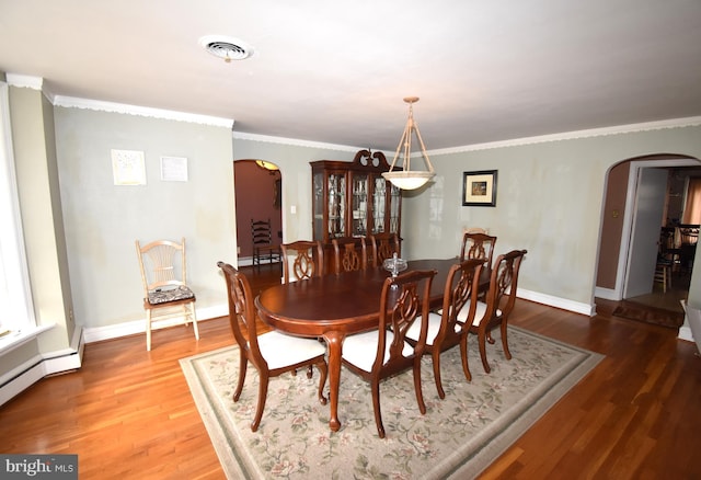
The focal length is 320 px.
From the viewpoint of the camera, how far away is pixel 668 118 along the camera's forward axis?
311cm

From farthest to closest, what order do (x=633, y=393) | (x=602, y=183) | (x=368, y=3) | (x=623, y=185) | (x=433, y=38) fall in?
(x=623, y=185) → (x=602, y=183) → (x=633, y=393) → (x=433, y=38) → (x=368, y=3)

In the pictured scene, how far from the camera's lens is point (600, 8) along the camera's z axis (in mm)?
1313

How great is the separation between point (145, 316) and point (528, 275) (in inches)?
184

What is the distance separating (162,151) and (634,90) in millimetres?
3949

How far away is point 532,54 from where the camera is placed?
174cm

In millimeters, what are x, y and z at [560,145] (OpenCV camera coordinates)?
(2560, -1156, 3951)

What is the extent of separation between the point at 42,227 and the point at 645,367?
4888 millimetres

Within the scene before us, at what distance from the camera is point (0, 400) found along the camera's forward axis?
6.95ft

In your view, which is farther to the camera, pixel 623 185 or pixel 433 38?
pixel 623 185

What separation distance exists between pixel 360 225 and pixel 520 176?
2.30 metres

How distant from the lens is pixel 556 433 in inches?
77.5

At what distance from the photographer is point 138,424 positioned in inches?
79.0

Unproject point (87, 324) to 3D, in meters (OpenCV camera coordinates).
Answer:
(-2.46, 0.79, 3.02)

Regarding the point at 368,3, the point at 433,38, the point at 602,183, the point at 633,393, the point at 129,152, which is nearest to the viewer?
the point at 368,3

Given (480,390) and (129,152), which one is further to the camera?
(129,152)

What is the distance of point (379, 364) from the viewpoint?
1.85 meters

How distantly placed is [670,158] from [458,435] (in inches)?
176

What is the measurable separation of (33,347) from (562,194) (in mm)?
5387

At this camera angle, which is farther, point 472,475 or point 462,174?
point 462,174

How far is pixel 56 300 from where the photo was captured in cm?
248

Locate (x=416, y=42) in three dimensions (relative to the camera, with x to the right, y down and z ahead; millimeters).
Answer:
(334, -996, 1631)

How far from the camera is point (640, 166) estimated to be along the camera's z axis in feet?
14.0
